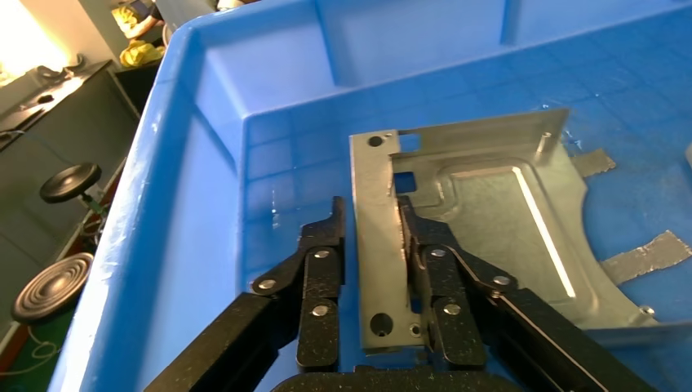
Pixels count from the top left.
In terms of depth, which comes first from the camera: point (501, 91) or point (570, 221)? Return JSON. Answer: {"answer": "point (570, 221)"}
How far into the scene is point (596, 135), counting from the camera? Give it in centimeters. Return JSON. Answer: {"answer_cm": 22.4}
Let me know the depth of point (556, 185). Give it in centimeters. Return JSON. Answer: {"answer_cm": 19.1}
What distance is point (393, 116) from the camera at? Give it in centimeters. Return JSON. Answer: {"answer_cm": 27.8}
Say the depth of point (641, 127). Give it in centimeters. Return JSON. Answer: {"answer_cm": 22.1}
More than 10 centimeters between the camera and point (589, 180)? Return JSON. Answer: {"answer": true}
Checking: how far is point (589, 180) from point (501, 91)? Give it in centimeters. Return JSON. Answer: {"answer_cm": 10.2}
